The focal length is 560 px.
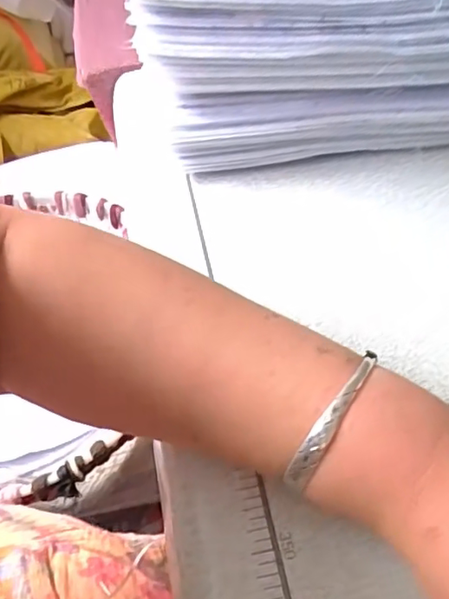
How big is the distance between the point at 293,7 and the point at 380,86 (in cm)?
7.7

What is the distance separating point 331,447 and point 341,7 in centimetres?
25.3

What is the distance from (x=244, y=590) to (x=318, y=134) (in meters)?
0.295

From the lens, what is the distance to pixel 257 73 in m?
0.355

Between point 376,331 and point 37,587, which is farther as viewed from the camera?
point 37,587

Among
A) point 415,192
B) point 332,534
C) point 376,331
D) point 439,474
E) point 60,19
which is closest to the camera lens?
point 439,474

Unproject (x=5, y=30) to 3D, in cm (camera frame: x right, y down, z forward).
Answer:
(-58.8, -72.5, 156.3)

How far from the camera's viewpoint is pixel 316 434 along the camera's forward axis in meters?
0.206

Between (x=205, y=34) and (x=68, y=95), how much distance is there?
4.371 ft

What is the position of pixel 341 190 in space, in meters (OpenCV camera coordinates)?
(0.084, -0.078, 0.403)

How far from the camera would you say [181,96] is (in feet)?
1.231

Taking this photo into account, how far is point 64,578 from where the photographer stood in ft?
1.171

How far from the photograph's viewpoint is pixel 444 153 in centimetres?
41.8

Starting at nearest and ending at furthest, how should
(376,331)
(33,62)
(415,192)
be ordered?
(376,331), (415,192), (33,62)

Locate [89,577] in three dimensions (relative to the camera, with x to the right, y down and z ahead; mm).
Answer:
(-85, 178, 355)

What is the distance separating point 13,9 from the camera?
5.329ft

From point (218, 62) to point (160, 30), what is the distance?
0.038 meters

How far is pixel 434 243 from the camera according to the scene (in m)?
0.361

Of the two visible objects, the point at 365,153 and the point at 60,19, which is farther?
the point at 60,19

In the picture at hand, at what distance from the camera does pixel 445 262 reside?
1.145 feet

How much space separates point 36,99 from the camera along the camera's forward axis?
152.1cm

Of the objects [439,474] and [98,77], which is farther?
[98,77]
